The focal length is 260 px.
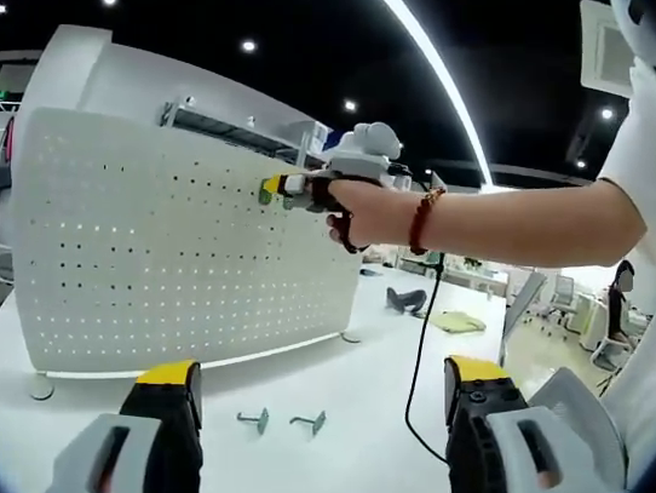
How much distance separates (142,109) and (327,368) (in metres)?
2.81

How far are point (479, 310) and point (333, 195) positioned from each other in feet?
3.96

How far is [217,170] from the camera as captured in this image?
0.33m

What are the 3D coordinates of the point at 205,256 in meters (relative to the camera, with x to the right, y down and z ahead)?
(-0.182, 0.015, 0.349)

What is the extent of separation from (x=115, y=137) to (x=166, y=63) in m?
2.84

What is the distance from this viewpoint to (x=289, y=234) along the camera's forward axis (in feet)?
1.52

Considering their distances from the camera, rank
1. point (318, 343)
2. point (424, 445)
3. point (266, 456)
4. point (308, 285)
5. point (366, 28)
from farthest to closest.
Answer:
point (366, 28)
point (318, 343)
point (308, 285)
point (424, 445)
point (266, 456)

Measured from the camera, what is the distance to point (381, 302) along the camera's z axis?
1.05 m

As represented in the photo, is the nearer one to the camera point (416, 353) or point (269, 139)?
point (416, 353)

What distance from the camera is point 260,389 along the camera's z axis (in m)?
0.36

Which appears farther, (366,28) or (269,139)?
(269,139)

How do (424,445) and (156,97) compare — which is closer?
(424,445)

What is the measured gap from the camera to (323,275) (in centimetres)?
55.6

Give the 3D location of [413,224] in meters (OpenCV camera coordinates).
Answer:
(0.076, -0.019, 0.219)

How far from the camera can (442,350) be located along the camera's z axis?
62.7 cm

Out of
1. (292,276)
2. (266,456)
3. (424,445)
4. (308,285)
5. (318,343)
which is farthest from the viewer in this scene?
(318,343)

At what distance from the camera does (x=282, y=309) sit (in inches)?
19.24

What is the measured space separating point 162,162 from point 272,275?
270mm

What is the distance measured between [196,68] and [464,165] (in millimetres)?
4904

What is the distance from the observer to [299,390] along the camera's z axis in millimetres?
385

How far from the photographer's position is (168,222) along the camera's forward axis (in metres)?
0.30

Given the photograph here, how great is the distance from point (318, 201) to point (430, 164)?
5.44 m

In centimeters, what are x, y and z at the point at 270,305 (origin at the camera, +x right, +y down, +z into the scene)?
(-10.7, 11.2, 46.3)
